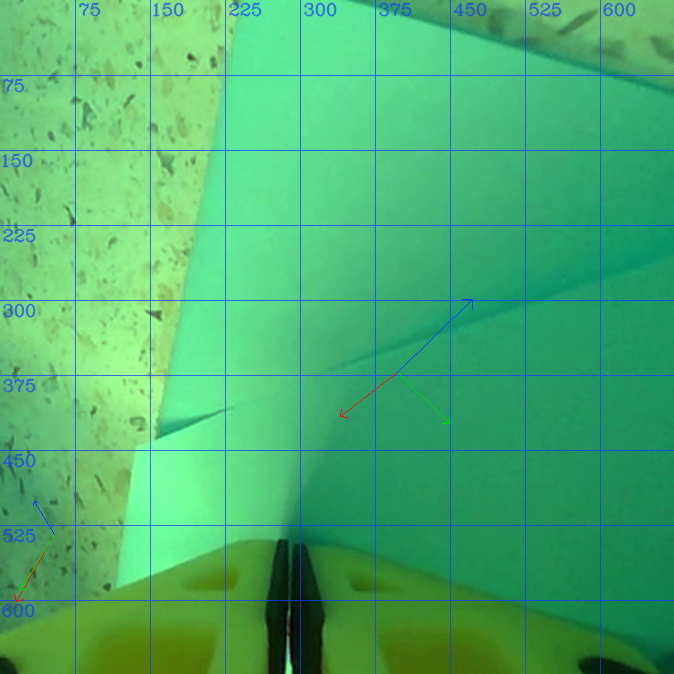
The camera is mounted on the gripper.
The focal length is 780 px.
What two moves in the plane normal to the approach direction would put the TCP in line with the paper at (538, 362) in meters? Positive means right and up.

[0.022, 0.035]

